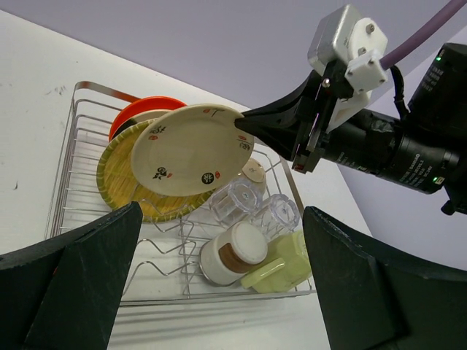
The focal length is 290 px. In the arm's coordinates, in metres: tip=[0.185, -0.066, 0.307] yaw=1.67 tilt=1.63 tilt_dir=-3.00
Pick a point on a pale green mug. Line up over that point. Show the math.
Pale green mug: at (286, 267)
Where the gripper would land: (86, 337)
Offset right in the image ≈ 0.225 m
Offset up in the image ≈ 0.105 m
Image right, in the arm's axes = (cos(yaw), sin(yaw)) = (cos(1.67), sin(1.67)) = (-0.099, 0.995)
Image up, in the arm's axes = (-sin(yaw), cos(yaw)) = (-0.995, -0.099)
Move = offset right × image right + offset up × image up = 0.225 × (-0.099, 0.995) + 0.105 × (-0.995, -0.099) = (-0.127, 0.213) m
New position = tip + move = (0.185, -0.066) + (-0.127, 0.213) = (0.058, 0.147) m
Distance to move = √((-0.127)² + 0.213²) = 0.248 m
Lined up before the move (within 0.02 m)? 0.248 ≥ 0.02, so no
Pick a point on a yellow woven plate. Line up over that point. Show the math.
Yellow woven plate: at (117, 184)
Where the gripper would land: (86, 337)
Offset right in the image ≈ -0.034 m, after correcting for the viewing angle (in raw pixels, the point is right of the landing spot)
Offset up in the image ≈ 0.173 m
Image right, in the arm's axes = (cos(yaw), sin(yaw)) = (cos(1.67), sin(1.67)) = (-0.099, 0.995)
Image up, in the arm's axes = (-sin(yaw), cos(yaw)) = (-0.995, -0.099)
Move = offset right × image right + offset up × image up = -0.034 × (-0.099, 0.995) + 0.173 × (-0.995, -0.099) = (-0.169, -0.051) m
New position = tip + move = (0.185, -0.066) + (-0.169, -0.051) = (0.016, -0.117) m
Distance to move = √((-0.169)² + (-0.051)²) = 0.177 m
Lined up before the move (within 0.02 m)? 0.177 ≥ 0.02, so no
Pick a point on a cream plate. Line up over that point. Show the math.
Cream plate: at (192, 151)
Where the gripper would land: (86, 337)
Offset right in the image ≈ 0.029 m
Offset up in the image ≈ 0.188 m
Image right, in the arm's axes = (cos(yaw), sin(yaw)) = (cos(1.67), sin(1.67)) = (-0.099, 0.995)
Image up, in the arm's axes = (-sin(yaw), cos(yaw)) = (-0.995, -0.099)
Move = offset right × image right + offset up × image up = 0.029 × (-0.099, 0.995) + 0.188 × (-0.995, -0.099) = (-0.190, 0.010) m
New position = tip + move = (0.185, -0.066) + (-0.190, 0.010) = (-0.005, -0.056) m
Distance to move = √((-0.190)² + 0.010²) = 0.190 m
Lined up before the move (within 0.02 m)? 0.190 ≥ 0.02, so no
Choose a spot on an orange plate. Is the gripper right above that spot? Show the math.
Orange plate: at (155, 102)
Where the gripper would land: (86, 337)
Offset right in the image ≈ -0.033 m, after correcting for the viewing angle (in raw pixels, the point is right of the landing spot)
Offset up in the image ≈ 0.281 m
Image right, in the arm's axes = (cos(yaw), sin(yaw)) = (cos(1.67), sin(1.67)) = (-0.099, 0.995)
Image up, in the arm's axes = (-sin(yaw), cos(yaw)) = (-0.995, -0.099)
Move = offset right × image right + offset up × image up = -0.033 × (-0.099, 0.995) + 0.281 × (-0.995, -0.099) = (-0.276, -0.061) m
New position = tip + move = (0.185, -0.066) + (-0.276, -0.061) = (-0.091, -0.127) m
Distance to move = √((-0.276)² + (-0.061)²) = 0.283 m
Lined up (within 0.02 m)? 0.283 ≥ 0.02, so no
